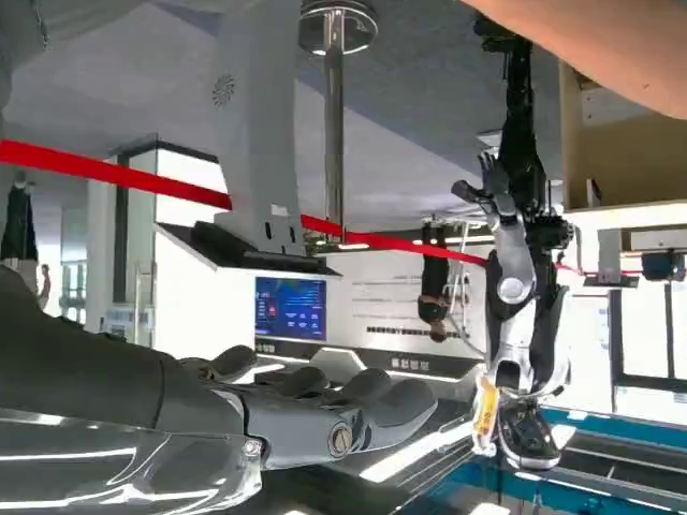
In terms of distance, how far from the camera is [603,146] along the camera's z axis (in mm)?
2597

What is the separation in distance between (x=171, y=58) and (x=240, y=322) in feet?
7.577

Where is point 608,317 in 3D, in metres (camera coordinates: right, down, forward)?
(4.142, 0.940, 7.580)

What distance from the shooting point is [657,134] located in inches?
97.20

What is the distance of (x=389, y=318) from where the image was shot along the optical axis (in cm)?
880.5

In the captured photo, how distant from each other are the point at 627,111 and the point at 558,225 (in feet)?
4.301

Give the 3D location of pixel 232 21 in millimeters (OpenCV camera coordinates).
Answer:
(-324, -685, 1328)

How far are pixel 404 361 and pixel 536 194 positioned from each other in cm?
711.3

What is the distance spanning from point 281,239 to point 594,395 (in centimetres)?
787.6

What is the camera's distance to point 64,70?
7.124ft

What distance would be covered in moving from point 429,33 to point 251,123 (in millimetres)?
1169

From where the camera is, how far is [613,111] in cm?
258.3

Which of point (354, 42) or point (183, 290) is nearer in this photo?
point (354, 42)

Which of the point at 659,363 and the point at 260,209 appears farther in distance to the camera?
the point at 659,363

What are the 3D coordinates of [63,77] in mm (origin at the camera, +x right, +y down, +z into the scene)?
(-1419, -914, 2248)

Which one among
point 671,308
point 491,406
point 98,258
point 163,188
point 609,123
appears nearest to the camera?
point 163,188

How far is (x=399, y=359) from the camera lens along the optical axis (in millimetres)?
8622

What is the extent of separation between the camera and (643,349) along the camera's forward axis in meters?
7.278

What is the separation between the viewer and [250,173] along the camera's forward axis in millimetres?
1237

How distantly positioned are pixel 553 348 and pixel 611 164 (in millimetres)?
1424

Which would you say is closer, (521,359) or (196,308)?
(521,359)

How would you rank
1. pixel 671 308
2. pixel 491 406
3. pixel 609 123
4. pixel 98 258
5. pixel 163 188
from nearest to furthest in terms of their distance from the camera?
pixel 163 188 → pixel 491 406 → pixel 609 123 → pixel 98 258 → pixel 671 308

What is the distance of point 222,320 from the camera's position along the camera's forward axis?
3.687m
